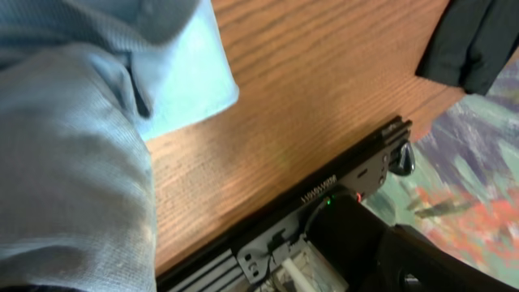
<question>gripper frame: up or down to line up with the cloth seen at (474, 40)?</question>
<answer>up</answer>
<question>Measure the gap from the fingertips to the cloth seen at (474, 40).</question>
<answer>~14.4 inches</answer>
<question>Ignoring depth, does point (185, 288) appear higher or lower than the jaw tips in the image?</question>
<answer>lower</answer>
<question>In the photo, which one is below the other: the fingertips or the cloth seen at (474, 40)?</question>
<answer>the fingertips</answer>
